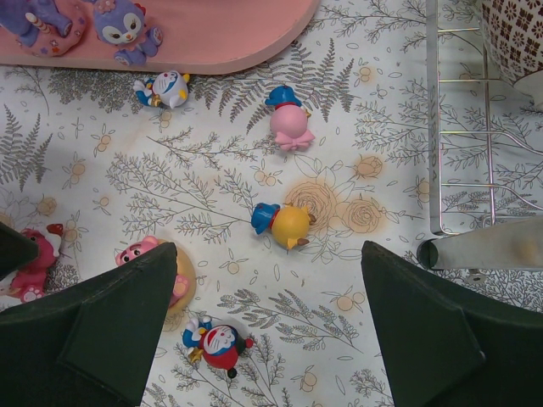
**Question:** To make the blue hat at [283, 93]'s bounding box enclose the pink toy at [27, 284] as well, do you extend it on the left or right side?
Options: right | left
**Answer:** left

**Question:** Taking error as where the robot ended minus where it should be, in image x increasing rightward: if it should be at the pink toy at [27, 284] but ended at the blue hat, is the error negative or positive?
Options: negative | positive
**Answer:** positive

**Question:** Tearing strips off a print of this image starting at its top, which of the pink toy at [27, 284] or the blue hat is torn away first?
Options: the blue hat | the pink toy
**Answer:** the blue hat

